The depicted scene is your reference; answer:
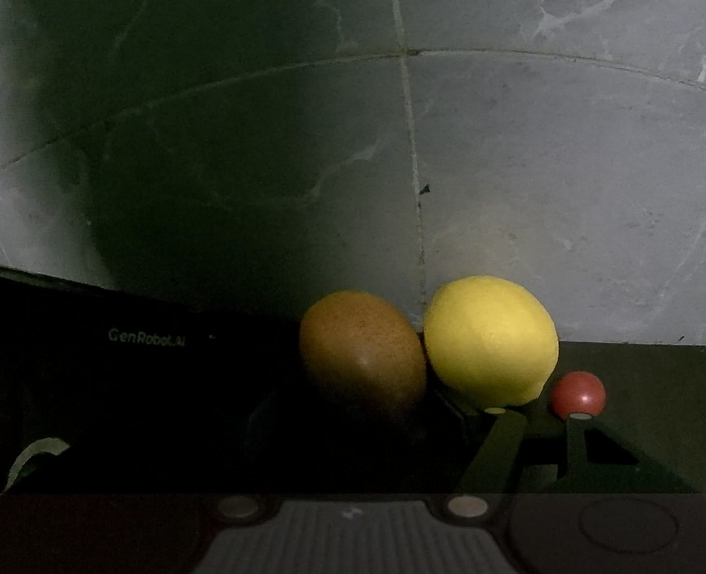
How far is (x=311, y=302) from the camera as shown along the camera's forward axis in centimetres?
22.2

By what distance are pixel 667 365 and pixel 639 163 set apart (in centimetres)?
12.3

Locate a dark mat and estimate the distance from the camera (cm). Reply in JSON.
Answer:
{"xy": [677, 407], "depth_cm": 14.5}

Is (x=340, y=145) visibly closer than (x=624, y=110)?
No

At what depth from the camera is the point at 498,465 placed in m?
0.070

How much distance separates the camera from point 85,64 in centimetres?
13.4

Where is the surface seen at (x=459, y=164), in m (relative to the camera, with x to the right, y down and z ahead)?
(0.041, -0.048, 0.143)

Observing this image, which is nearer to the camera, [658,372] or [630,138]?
[630,138]

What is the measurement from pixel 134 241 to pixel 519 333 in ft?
0.737

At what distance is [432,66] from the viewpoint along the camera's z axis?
117 millimetres

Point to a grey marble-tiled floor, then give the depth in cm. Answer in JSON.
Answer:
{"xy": [587, 169], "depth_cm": 12.7}

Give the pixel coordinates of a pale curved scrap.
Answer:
(30, 449)

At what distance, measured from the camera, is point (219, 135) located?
0.155 m

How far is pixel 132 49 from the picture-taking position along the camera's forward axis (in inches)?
5.02

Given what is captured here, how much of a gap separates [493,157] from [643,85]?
0.069 metres

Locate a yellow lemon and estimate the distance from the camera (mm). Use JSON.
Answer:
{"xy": [489, 344], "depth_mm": 144}

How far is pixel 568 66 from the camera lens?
0.103 meters

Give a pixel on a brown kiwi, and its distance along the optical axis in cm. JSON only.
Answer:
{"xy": [362, 348], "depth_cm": 15.2}

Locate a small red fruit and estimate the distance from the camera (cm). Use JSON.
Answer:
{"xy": [577, 394], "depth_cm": 14.8}

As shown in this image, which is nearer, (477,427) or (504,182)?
(477,427)

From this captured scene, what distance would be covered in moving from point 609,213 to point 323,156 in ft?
0.406

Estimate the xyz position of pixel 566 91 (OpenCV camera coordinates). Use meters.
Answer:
(0.075, -0.069, 0.109)

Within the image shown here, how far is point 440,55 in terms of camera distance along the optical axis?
11.4 cm
